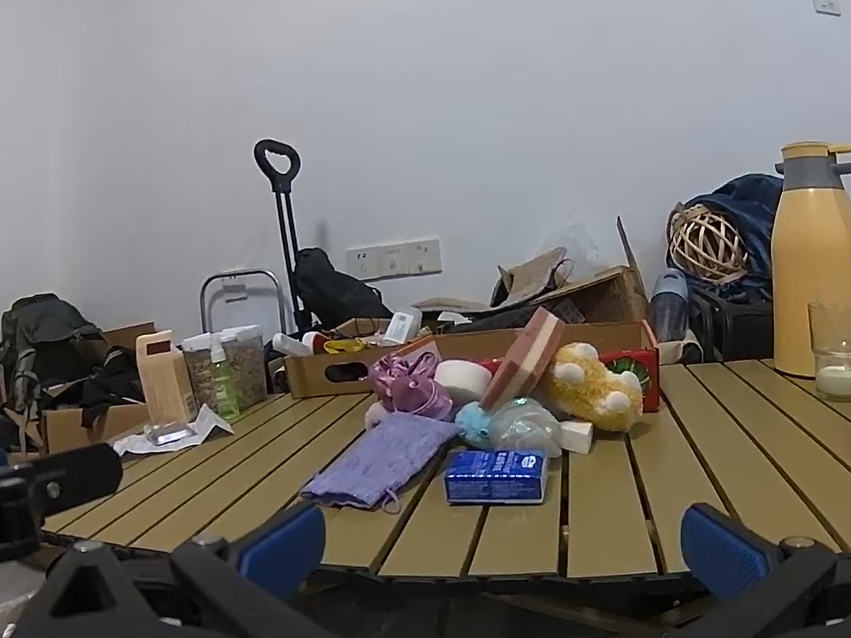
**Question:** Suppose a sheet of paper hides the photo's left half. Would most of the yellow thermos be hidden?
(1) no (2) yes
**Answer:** 1

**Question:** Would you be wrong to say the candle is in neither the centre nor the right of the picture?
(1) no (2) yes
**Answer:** 2

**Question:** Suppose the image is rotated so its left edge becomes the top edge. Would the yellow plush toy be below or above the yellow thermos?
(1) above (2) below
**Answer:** 1

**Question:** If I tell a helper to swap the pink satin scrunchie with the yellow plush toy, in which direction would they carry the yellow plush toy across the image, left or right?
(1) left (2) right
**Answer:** 1

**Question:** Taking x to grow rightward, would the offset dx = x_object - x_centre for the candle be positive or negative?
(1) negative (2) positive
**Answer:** 2

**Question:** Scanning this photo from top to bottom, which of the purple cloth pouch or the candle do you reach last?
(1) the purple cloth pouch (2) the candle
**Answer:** 1

